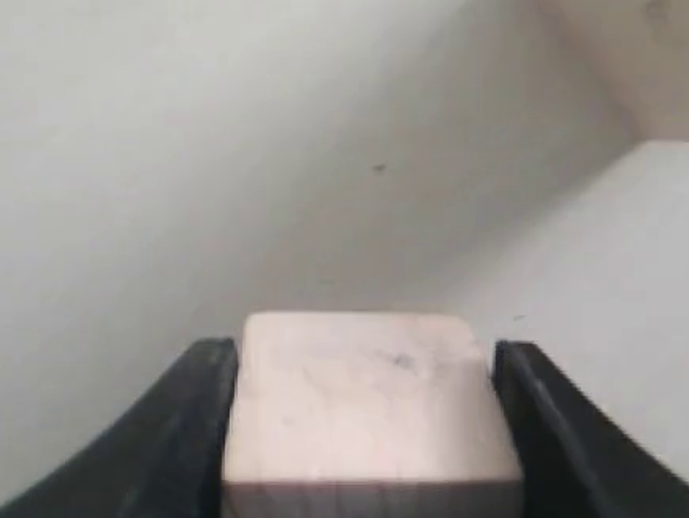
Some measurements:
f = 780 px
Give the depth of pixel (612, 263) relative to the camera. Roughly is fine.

roughly 27 centimetres

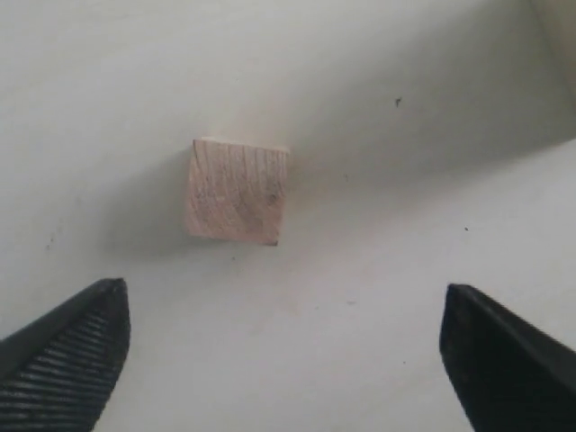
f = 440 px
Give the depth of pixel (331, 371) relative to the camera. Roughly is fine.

roughly 23 centimetres

